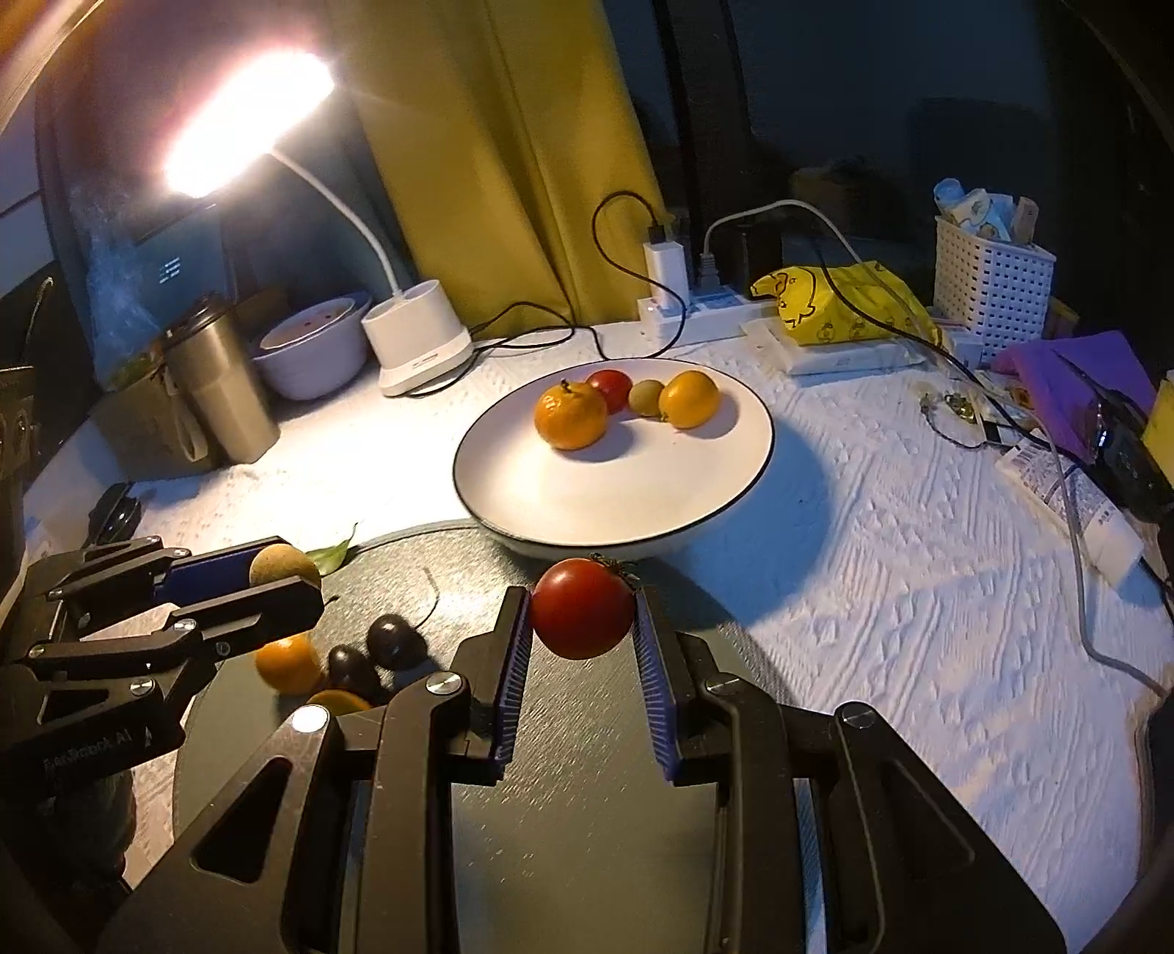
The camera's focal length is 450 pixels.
<question>If the image is given a quarter turn clockwise, would the green leaf end up above or below the small red tomato at 580,607?</question>
<answer>above</answer>
<question>If we keep only the pixel columns to the right of the green leaf's center, is the small red tomato at 580,607's center kept?</question>
<answer>yes</answer>
<question>With y measured upward from the image's bottom edge, which of the green leaf or the large orange at 569,412 comes first when sorting by y ascending?</question>
<answer>the green leaf</answer>
<question>Someone says the green leaf is nearer to the camera than the small red tomato at 580,607. Are they right?</question>
<answer>no</answer>
